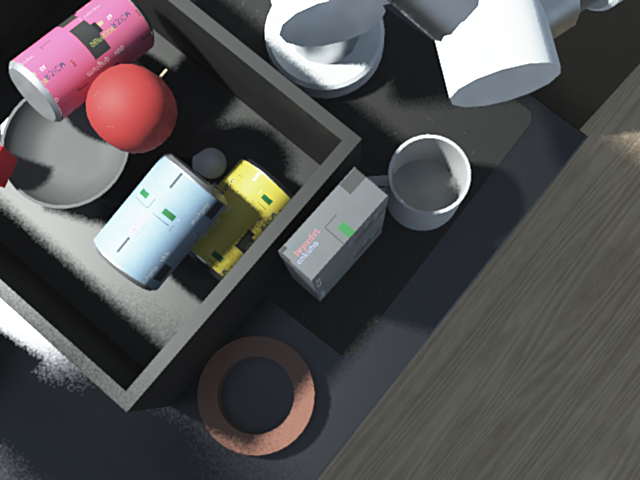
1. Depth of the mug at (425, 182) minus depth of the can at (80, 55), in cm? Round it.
about 14 centimeters
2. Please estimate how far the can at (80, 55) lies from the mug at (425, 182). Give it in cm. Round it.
about 36 centimeters
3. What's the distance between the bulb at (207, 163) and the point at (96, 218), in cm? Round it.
about 13 centimeters
